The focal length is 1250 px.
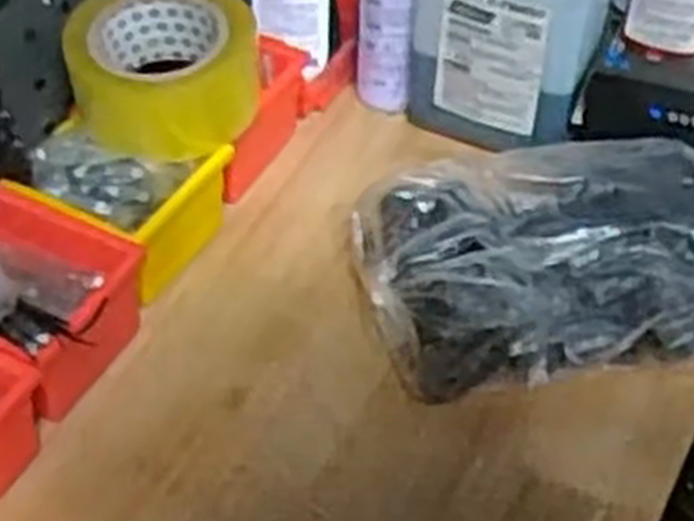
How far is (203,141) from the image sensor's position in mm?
793

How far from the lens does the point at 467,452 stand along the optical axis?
28.96 inches

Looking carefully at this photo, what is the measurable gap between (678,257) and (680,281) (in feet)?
0.05

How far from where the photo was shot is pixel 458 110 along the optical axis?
0.89 meters

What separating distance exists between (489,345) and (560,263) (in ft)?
0.25

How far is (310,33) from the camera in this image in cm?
93.2

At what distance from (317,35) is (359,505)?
379 millimetres

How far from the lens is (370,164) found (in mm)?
904

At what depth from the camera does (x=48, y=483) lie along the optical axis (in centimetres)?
69.4

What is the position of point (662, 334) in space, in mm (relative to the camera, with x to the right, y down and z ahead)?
(189, 45, 752)

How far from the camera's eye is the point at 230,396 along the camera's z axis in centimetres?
75.7

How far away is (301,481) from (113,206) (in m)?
0.21

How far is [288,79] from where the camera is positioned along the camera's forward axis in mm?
885

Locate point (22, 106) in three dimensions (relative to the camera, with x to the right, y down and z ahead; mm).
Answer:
(-218, -103, 845)

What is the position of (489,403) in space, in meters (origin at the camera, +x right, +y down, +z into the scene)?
(0.085, 0.086, 0.749)

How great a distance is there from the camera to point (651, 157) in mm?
832

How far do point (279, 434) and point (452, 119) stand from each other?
28.6 centimetres

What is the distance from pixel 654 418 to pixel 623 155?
17.5cm
